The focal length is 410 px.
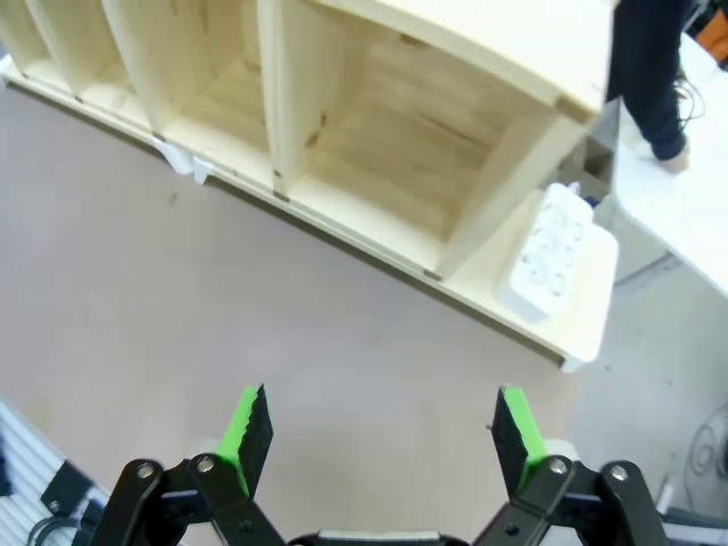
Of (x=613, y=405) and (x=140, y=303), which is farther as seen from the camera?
(x=613, y=405)

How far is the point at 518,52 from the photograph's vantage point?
18.3cm

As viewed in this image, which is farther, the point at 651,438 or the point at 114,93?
the point at 651,438

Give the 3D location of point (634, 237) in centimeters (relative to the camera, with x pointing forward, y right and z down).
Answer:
(173.2, 133.9, -22.7)

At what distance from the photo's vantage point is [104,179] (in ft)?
1.62

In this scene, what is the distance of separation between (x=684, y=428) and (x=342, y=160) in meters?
2.00

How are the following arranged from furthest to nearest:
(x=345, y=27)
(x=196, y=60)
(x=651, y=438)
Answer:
(x=651, y=438)
(x=196, y=60)
(x=345, y=27)

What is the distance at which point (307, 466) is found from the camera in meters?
0.42

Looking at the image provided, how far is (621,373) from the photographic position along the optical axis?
1.48 m

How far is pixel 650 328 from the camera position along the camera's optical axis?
157.6cm

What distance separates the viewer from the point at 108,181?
49.4cm

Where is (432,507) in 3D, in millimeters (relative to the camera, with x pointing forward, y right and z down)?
(421, 79, 259)

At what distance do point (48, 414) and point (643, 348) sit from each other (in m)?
2.01

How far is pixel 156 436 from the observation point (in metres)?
0.40

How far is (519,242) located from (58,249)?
606mm

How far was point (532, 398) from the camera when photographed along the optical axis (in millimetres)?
479

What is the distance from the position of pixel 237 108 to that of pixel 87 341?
347 millimetres
